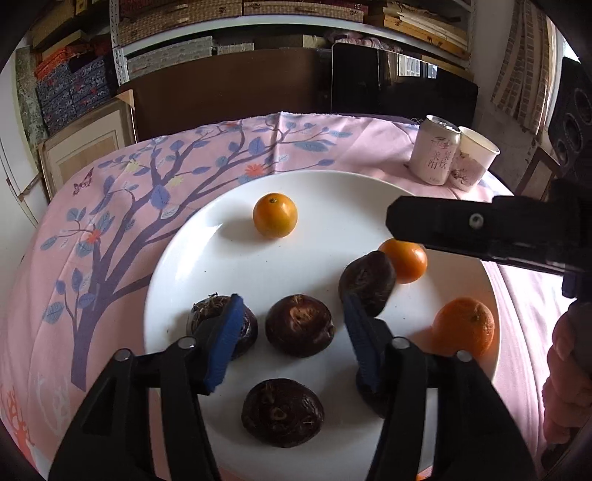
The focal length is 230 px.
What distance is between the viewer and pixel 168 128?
0.79 meters

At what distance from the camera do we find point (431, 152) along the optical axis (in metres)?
0.24

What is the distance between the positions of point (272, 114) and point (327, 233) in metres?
0.33

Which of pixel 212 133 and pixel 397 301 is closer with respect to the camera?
pixel 397 301

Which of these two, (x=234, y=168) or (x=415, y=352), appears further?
(x=234, y=168)

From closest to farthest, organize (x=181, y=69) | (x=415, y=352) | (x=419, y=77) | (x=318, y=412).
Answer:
1. (x=415, y=352)
2. (x=318, y=412)
3. (x=181, y=69)
4. (x=419, y=77)

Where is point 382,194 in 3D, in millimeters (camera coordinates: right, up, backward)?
(89, 48, -209)

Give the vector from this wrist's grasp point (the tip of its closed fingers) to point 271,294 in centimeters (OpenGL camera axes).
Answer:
(-1.6, -0.2, -3.0)

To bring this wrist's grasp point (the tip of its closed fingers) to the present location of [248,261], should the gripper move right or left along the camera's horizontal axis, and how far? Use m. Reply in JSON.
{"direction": "left", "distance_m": 0.035}

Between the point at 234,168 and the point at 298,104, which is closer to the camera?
the point at 234,168

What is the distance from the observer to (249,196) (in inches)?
7.86

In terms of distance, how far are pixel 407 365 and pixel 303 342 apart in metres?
0.07

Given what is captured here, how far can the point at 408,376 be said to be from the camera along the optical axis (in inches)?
2.21

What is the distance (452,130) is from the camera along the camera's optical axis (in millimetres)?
219

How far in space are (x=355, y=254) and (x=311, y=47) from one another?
3.292ft

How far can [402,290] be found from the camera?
0.16m

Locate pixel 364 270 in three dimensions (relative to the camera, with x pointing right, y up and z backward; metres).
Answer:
(0.045, -0.017, -0.138)

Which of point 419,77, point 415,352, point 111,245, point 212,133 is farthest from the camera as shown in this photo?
point 419,77

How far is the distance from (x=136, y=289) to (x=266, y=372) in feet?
0.43

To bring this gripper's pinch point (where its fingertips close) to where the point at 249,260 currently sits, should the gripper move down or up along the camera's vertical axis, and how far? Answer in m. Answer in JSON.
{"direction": "up", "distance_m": 0.021}

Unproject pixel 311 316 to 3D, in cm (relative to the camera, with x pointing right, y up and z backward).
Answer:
(1.1, -4.3, -12.7)

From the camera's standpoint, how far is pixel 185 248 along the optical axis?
159mm

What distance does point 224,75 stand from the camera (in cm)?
71.4

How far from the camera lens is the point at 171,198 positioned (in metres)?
0.24

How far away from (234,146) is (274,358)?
293 mm

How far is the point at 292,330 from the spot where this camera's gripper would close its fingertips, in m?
0.02

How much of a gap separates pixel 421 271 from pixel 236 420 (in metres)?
0.16
